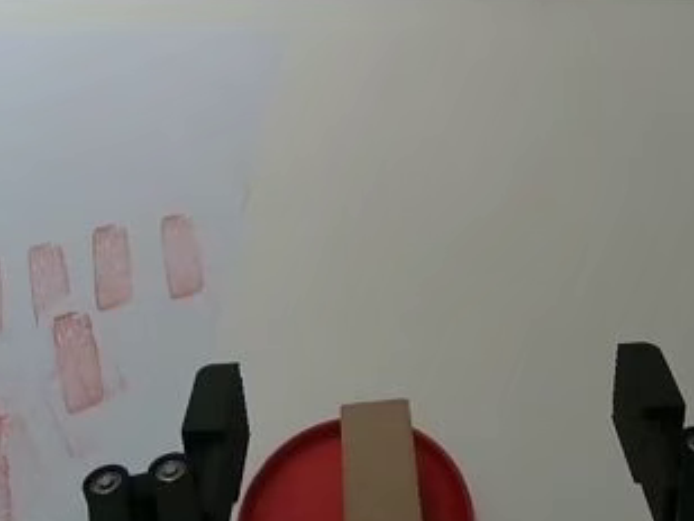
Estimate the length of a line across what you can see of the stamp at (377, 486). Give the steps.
Physical size ~ 1.8 cm
Endpoints: (344, 488), (418, 484)
Size in the image = sqrt((418 - 344)**2 + (488 - 484)**2) = 74 px
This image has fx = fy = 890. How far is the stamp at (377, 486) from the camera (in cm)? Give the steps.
Distance from the camera = focal length * physical size / size in the image = 890 * 1.8 / 74 = 21.6 cm
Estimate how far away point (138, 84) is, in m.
0.404
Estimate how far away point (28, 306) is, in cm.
31.1
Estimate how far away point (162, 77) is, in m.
0.407
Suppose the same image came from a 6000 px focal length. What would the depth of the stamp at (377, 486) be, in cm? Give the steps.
Distance from the camera = focal length * physical size / size in the image = 6000 * 1.8 / 74 = 145.9 cm
